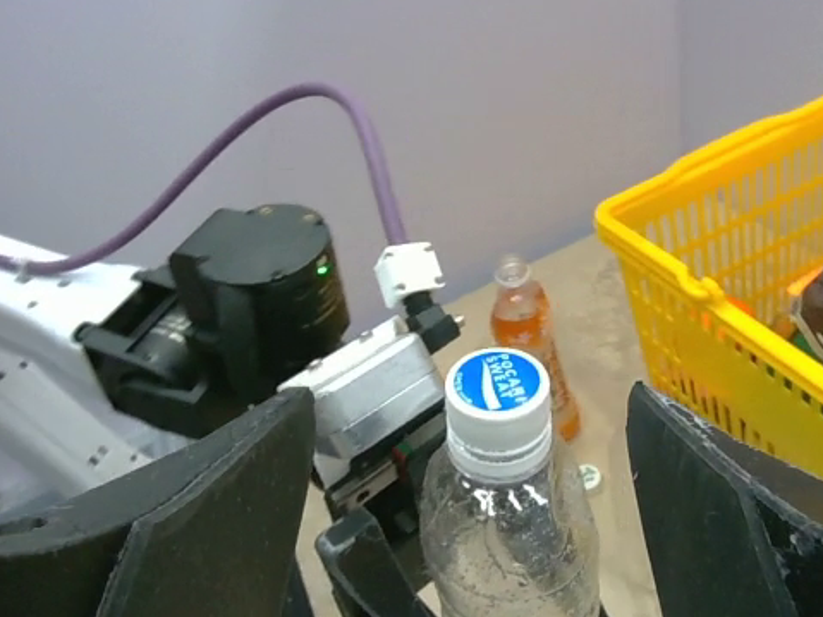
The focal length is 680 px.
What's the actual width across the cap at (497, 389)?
2.9 centimeters.

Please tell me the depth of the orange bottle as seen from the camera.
59.2 centimeters.

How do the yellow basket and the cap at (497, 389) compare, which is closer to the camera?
The cap.

